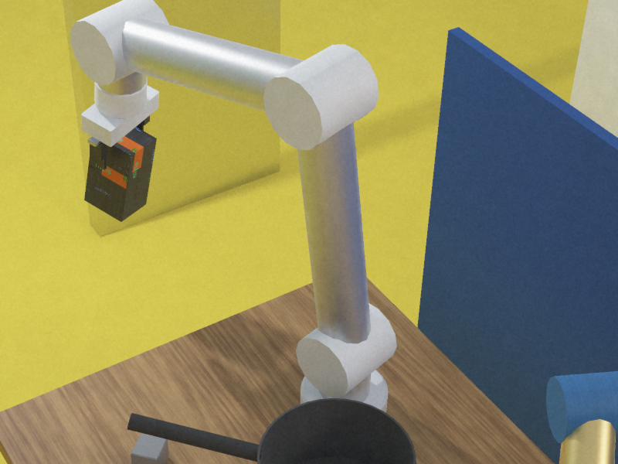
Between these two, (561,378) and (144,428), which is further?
(144,428)

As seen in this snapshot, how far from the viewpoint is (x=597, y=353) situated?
176.4cm

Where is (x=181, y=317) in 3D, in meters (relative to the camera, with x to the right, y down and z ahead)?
(-0.323, 0.217, 3.078)

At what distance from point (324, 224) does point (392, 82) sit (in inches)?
98.45

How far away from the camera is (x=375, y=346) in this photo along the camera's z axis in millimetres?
1641

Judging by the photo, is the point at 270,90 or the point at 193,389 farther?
the point at 193,389

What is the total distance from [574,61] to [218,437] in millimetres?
2868

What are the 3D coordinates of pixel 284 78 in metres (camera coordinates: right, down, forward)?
(-0.028, -0.178, 1.406)

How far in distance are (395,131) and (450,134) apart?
6.052ft

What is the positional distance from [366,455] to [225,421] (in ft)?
0.70

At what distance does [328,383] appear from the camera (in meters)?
1.65

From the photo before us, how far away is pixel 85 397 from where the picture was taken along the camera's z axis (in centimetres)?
174.4

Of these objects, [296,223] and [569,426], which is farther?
[296,223]

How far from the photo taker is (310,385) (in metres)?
1.72

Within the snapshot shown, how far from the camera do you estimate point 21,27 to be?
4186 mm

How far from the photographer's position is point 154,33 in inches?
62.99

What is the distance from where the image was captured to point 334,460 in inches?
65.24

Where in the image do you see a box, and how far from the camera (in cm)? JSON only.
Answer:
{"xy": [122, 175], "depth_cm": 182.4}
